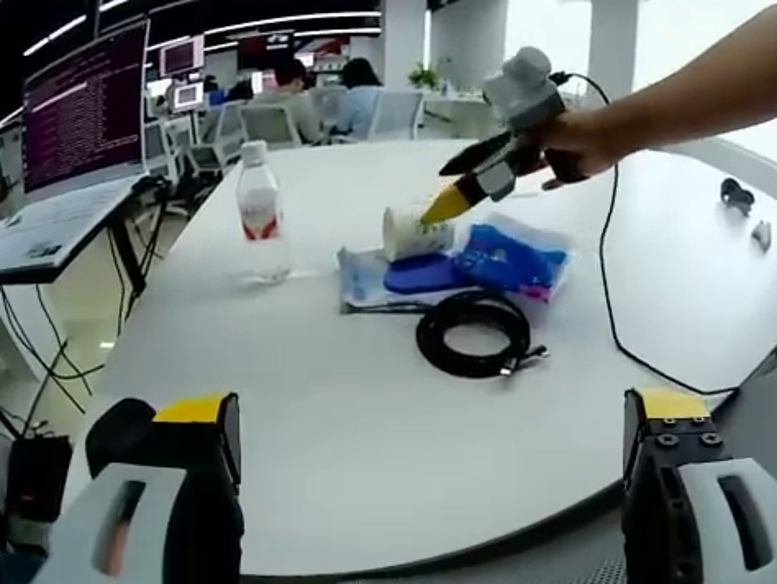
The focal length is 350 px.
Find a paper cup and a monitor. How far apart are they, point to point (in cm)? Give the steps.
Paper cup: at (407, 238), depth ≈ 43.1 cm
Monitor: at (181, 58), depth ≈ 236.5 cm
Difference in the image plane ≈ 291.9 cm
Depth difference = 236.5 − 43.1 = 193.4 cm
Total distance = √(difference in the image plane² + depth difference²) = √(291.9² + 193.4²) = 350.2 cm
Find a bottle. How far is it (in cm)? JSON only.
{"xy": [258, 186], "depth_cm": 36.8}
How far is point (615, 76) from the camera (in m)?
2.53
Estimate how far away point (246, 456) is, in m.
0.21
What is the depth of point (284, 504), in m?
0.18
